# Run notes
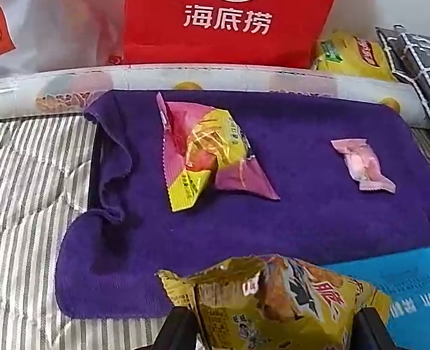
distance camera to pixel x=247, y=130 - 386 millimeters
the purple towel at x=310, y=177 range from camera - 353 millimeters
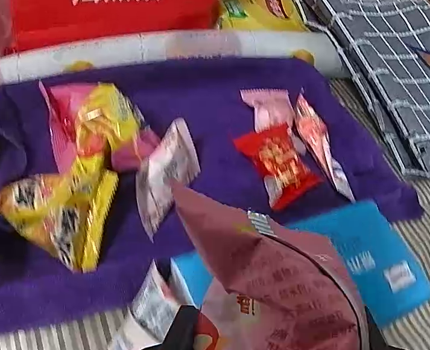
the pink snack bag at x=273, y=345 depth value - 77 millimeters
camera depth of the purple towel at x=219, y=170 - 316 millimeters
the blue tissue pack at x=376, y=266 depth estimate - 211 millimeters
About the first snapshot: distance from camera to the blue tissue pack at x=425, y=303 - 207 millimeters
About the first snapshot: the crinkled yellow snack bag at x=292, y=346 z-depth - 86 millimeters
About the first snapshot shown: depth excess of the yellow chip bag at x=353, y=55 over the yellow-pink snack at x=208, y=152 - 188 millimeters
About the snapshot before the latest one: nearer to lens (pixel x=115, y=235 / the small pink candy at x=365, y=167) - pixel x=115, y=235
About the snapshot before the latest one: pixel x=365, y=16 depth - 513 millimeters
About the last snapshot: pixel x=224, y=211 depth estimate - 90 millimeters
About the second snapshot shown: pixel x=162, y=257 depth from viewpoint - 219 millimeters
